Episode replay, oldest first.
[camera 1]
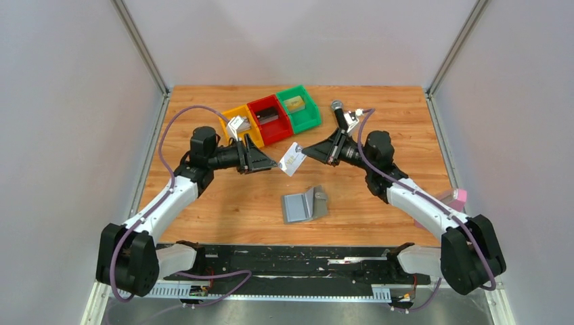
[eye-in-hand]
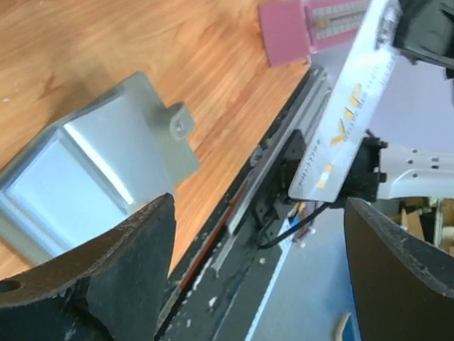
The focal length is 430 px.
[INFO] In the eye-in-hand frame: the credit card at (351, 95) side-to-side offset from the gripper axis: right by 3.5cm
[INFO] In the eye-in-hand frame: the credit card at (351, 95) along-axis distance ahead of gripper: 4.2cm
